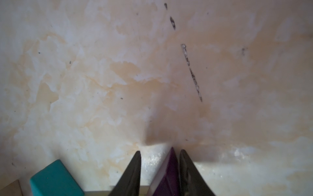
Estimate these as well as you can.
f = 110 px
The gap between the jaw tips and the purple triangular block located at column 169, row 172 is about 18 millimeters.
